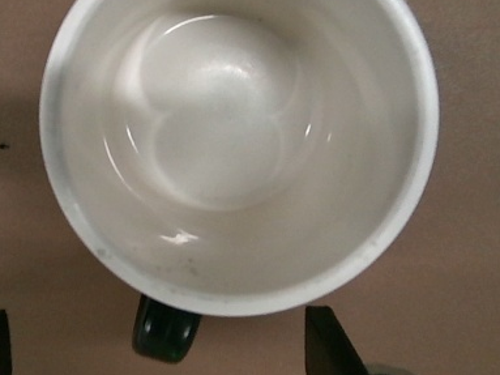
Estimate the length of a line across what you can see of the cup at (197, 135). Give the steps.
Real span ≈ 9.3 cm
Edges: (60, 204), (417, 26)
Span in pixels = √((417 - 60)² + (204 - 26)²) = 399 px
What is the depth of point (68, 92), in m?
0.13
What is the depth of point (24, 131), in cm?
20.9
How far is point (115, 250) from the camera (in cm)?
12.7
